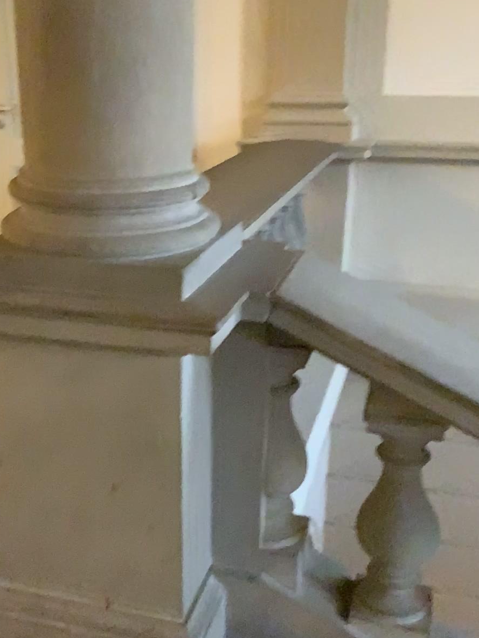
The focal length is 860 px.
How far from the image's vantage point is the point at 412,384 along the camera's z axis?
68.6 inches

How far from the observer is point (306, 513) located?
230 cm

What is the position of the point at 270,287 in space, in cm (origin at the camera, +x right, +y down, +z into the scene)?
(7, -7, 183)

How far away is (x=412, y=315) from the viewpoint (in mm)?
1915

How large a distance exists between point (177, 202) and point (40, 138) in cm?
30

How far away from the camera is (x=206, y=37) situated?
13.9 ft

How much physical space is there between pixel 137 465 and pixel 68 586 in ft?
1.20

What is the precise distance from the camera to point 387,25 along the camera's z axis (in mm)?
4111

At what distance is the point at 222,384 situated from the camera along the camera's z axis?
188 cm

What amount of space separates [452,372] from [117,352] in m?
0.67

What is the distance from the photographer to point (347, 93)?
420cm

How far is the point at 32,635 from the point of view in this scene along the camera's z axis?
6.24 ft

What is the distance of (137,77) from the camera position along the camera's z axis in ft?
5.35

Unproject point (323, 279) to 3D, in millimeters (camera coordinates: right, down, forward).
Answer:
(181, -86, 1880)

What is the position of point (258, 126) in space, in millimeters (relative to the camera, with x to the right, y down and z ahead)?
(94, -968, 4321)
